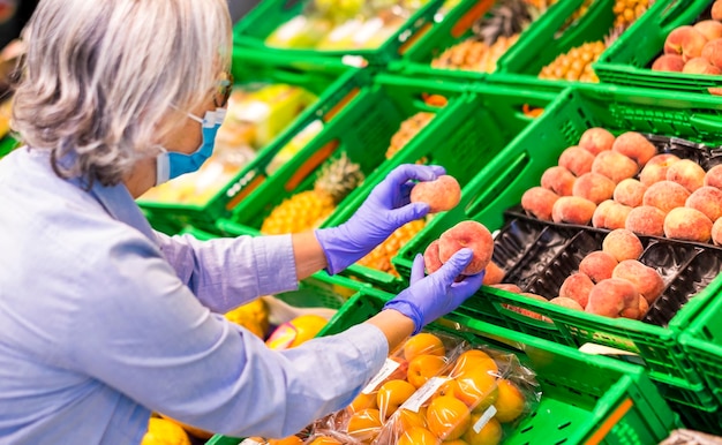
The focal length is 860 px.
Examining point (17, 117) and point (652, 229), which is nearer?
point (17, 117)

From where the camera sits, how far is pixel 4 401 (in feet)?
5.81

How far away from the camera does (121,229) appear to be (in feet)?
5.57

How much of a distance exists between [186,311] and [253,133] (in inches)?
127

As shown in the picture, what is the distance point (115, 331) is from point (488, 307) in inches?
48.8

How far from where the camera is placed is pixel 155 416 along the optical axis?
9.74 ft

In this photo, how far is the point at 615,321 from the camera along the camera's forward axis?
209 centimetres

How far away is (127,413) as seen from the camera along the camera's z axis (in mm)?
1898

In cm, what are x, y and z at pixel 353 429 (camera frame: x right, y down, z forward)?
(-2, 56, 231)

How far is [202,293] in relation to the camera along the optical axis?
2.38m

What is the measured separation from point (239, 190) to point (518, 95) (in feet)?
4.21

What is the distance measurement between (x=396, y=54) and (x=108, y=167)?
2.56 meters

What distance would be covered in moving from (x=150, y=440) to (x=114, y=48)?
1.48m

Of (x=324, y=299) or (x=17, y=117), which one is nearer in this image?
(x=17, y=117)

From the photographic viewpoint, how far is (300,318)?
3174 millimetres

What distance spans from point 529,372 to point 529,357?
0.04 metres

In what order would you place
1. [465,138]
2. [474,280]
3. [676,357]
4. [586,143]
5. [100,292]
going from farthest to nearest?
1. [465,138]
2. [586,143]
3. [474,280]
4. [676,357]
5. [100,292]

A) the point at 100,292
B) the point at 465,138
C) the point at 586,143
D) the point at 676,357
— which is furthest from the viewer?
the point at 465,138

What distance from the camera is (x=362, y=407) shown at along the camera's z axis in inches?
93.8

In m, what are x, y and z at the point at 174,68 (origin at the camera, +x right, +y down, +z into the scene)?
(-0.37, -0.31, 1.70)

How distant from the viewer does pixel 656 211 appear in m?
2.48

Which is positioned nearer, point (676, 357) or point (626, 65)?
point (676, 357)

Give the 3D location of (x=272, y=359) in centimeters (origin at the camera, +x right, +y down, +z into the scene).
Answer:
(-19, 29, 184)
